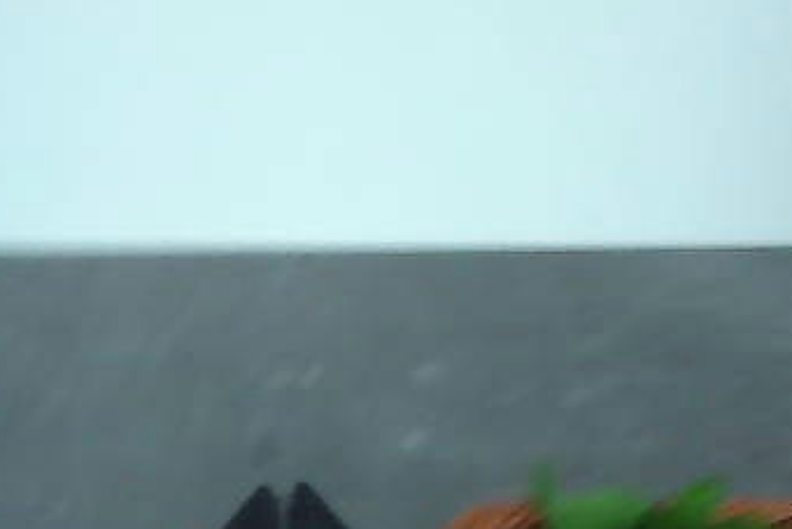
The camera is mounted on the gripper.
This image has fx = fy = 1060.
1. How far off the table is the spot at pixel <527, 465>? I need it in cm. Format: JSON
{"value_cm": 0.0}
